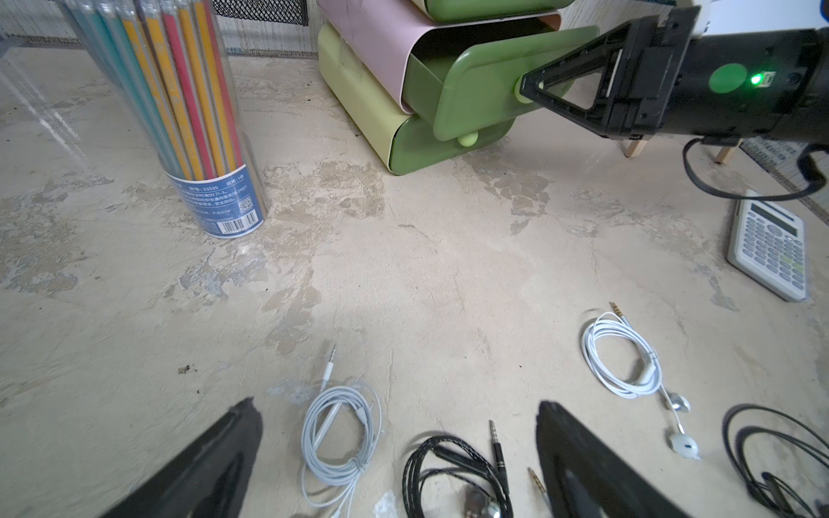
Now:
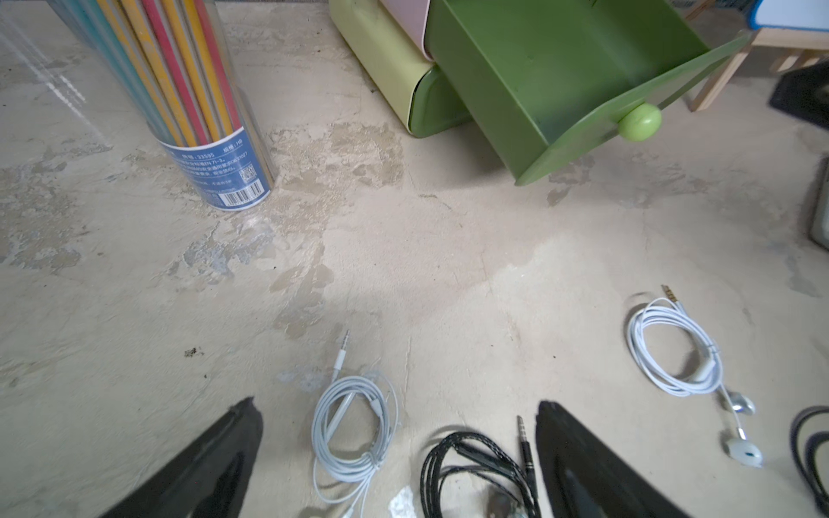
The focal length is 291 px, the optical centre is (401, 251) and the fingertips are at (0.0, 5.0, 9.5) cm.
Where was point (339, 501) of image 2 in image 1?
[327, 504]
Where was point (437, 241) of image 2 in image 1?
[415, 265]
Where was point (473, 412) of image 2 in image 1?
[450, 418]
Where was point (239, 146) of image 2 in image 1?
[240, 181]
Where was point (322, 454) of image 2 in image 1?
[311, 460]
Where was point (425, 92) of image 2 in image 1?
[404, 137]
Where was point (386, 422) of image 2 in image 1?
[370, 429]
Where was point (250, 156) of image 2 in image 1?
[249, 189]
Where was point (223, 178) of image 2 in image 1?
[223, 208]
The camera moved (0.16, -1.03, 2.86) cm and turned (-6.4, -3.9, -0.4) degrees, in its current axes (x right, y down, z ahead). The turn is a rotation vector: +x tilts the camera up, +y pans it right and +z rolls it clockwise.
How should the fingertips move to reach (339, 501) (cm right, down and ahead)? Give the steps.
Same point in image 1: (327, 504)
Lens distortion: small
With the camera's turn undone = (327, 504) rotated by (6.4, 3.9, 0.4) degrees = (351, 448)
Shift in y = 448 - 501 = -53 px
Pixels from centre = 448 - 251 = 197 px
Depth = (focal length × move down - pixels from centre × move ahead) / shift = (291 × (-1.03) - 197 × 2.86) / (-53) = (-299.73 - 563.42) / (-53) = -863.15 / (-53) = 16.3 cm
Right of the camera ≈ -3.5 cm
Down from the camera ≈ 13.2 cm
Offset = (right, down, depth) - fingertips = (-3.5, 13.2, 16.3) - (0.0, 5.0, 9.5) = (-3.5, 8.2, 6.8) cm
Would the fingertips close on that exact spot? no
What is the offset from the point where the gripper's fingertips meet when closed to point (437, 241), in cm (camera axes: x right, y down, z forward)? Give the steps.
Same point in image 1: (415, 265)
Lens distortion: small
With the camera's turn undone = (415, 265) rotated by (6.4, 3.9, 0.4) degrees = (435, 233)
Shift in y = 233 - 241 = -8 px, too small to triangulate
Estimated depth ≈ 25.7 cm
Right of the camera = (x - centre x) × depth / focal length = (437 - 401) × 25.7 / 291 = 3.2 cm
Down from the camera = (y - centre y) × depth / focal length = (241 - 251) × 25.7 / 291 = -0.9 cm
Offset = (right, down, depth) - fingertips = (3.2, -0.9, 25.7) - (0.0, 5.0, 9.5) = (3.2, -5.9, 16.2) cm
Would the fingertips close on that exact spot? no
